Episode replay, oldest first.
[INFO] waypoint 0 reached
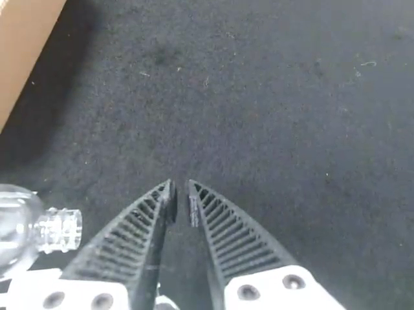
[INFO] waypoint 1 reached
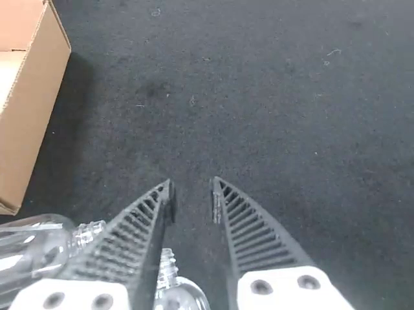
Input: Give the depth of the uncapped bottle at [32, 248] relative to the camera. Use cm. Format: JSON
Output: {"answer_cm": 15.4}
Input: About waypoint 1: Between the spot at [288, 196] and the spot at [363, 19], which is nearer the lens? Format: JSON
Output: {"answer": "spot at [288, 196]"}
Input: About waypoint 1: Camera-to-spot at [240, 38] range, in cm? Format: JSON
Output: {"answer_cm": 27.8}
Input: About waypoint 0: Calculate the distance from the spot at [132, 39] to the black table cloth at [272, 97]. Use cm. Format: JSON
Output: {"answer_cm": 10.7}
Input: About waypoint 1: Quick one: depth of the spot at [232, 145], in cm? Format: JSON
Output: {"answer_cm": 22.1}
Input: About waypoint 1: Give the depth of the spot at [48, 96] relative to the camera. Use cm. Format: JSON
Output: {"answer_cm": 22.3}
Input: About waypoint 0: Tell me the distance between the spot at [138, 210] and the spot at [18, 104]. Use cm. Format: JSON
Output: {"answer_cm": 11.8}
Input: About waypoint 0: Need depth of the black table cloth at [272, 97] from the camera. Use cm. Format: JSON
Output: {"answer_cm": 21.2}
